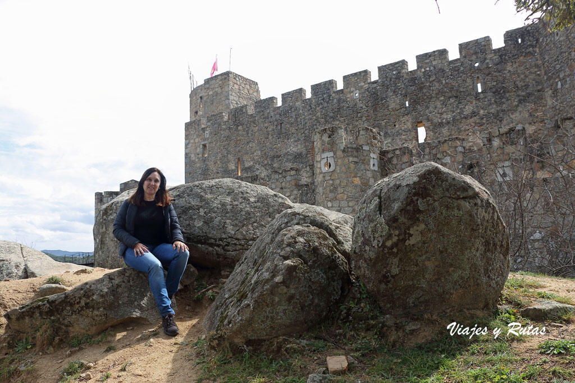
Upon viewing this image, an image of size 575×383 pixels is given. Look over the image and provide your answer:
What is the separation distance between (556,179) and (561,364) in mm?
5852

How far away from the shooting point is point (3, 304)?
17.9 feet

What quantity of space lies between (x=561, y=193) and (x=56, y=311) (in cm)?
792

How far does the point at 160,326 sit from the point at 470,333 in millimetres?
3167

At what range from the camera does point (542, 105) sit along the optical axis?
14797 mm

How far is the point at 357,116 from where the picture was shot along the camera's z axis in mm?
19078

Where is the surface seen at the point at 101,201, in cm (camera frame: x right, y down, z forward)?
(-800, 44, 1809)

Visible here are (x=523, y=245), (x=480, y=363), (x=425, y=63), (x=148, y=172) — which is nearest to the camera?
(x=480, y=363)

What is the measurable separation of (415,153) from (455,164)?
5.27ft

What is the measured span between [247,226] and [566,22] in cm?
495

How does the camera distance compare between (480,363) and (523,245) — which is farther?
(523,245)

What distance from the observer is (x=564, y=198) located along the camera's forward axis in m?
7.18

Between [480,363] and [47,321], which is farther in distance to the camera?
[47,321]

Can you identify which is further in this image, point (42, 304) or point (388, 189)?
point (42, 304)

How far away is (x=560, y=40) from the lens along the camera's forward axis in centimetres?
1348

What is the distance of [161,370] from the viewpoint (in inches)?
146

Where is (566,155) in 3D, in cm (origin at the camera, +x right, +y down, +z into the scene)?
(496, -65, 745)

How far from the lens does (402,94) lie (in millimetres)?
17875

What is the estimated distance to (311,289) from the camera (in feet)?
12.2

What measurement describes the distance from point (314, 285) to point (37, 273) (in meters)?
5.47

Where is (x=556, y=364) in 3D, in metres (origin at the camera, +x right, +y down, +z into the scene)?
(1.79, 1.15, 2.79)

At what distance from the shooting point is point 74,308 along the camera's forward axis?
463 cm

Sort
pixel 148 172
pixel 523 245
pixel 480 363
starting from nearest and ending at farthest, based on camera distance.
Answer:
1. pixel 480 363
2. pixel 148 172
3. pixel 523 245
